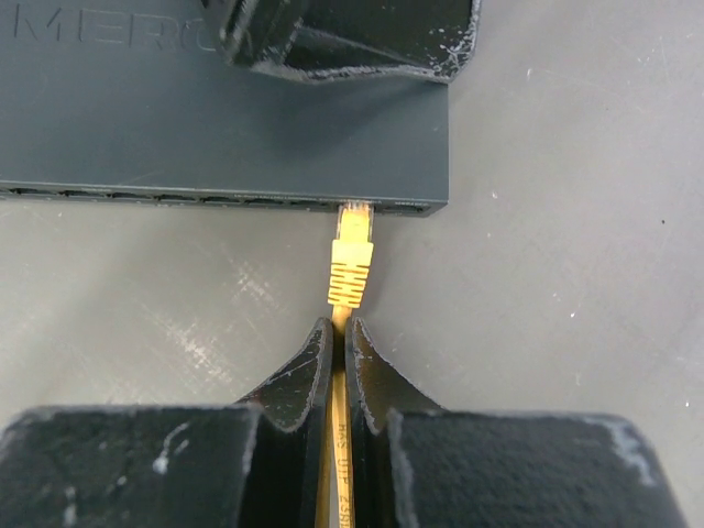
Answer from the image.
The range from the camera to the spot at pixel (88, 307) is 15 centimetres.
The distance between the lens and the spot at pixel (481, 506) is 3 centimetres.
In this photo, of the spot at pixel (256, 157) and the spot at pixel (561, 369), the one closer to the camera is the spot at pixel (256, 157).
